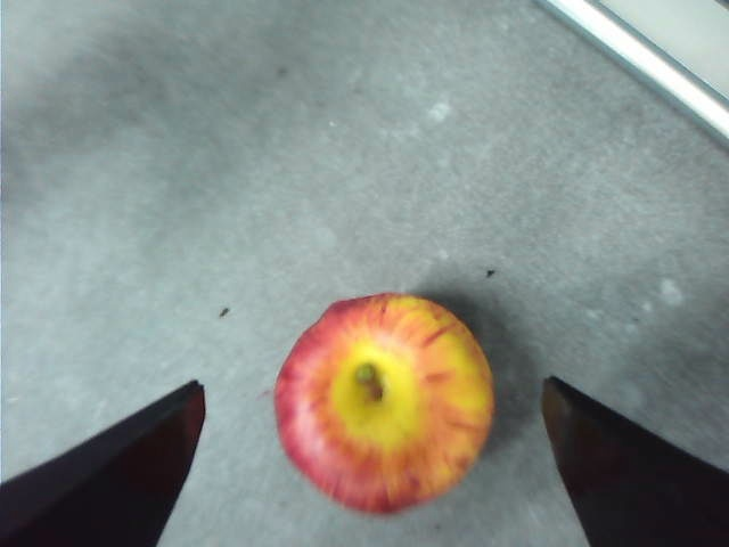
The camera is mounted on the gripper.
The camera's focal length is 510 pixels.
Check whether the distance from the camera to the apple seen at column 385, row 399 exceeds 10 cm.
Yep.

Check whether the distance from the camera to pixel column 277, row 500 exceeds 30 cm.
Nope.

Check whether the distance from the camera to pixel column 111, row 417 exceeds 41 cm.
Nope.

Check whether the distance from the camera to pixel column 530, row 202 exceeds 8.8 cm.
Yep.

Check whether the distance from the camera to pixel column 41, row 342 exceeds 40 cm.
Nope.

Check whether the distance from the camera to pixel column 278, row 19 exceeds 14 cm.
Yep.

